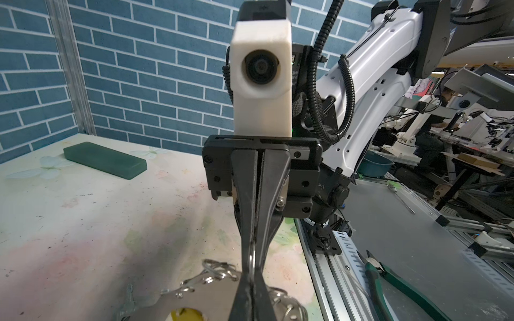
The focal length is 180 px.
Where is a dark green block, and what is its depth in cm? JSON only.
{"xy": [106, 159], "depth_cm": 46.8}
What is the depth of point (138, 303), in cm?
25.1
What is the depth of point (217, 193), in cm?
16.8
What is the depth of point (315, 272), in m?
0.35
